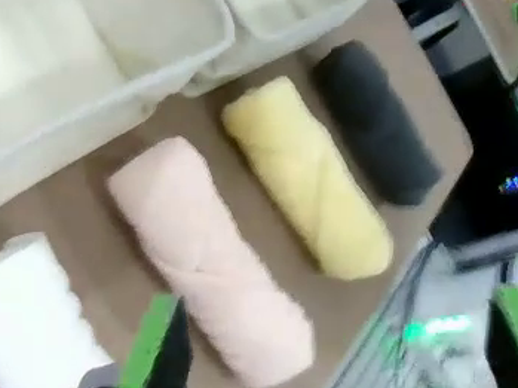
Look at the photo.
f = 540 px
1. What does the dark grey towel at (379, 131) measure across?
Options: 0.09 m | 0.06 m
0.09 m
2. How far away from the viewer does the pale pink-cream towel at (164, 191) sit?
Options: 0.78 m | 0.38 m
0.38 m
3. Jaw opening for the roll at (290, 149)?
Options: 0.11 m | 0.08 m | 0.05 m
0.08 m
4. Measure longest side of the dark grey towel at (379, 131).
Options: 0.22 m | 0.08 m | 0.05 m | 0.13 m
0.22 m
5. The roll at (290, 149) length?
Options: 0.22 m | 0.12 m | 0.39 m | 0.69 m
0.22 m
